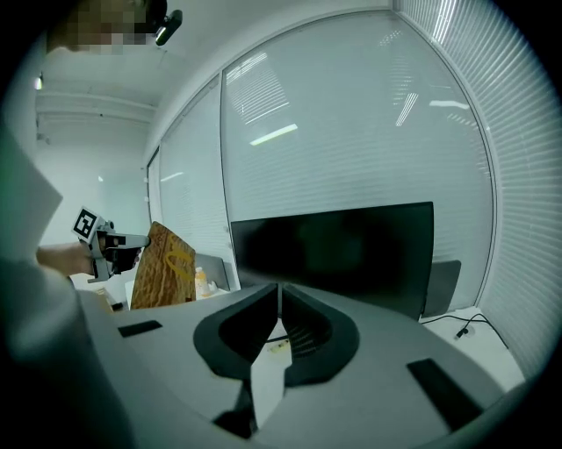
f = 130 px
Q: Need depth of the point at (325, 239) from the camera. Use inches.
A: Close to 11.9 inches.
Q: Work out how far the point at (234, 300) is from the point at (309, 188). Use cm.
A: Roughly 46.2 centimetres.
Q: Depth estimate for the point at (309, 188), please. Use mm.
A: Approximately 480 millimetres.
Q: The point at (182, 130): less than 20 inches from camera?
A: no
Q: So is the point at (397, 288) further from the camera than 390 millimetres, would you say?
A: no
